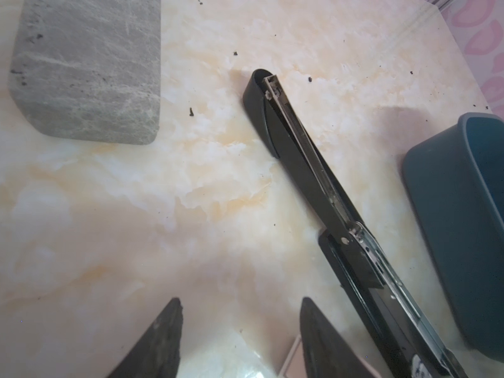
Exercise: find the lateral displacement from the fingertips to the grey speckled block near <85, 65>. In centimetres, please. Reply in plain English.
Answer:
Probably 7.8 centimeters left.
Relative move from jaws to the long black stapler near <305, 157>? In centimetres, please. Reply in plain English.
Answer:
Should be 5.3 centimeters right, 3.5 centimeters up and 9.5 centimeters forward.
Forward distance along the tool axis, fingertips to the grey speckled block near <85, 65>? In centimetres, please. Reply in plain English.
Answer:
Something like 6.4 centimeters.
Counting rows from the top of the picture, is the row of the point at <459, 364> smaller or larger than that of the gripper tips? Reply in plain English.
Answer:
The row number is larger for the point at <459, 364>.
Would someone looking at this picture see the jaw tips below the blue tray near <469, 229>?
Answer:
Yes.
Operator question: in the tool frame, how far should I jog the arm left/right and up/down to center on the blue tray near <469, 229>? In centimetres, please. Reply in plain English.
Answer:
To line the gripper up with the blue tray near <469, 229> in its own frame, it should move 21.8 centimeters right and 3.3 centimeters down.
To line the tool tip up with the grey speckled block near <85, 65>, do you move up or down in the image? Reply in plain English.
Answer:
Go up to aim at the grey speckled block near <85, 65>.
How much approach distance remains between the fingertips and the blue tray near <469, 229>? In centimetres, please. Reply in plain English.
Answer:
The blue tray near <469, 229>: 9.7 centimeters.
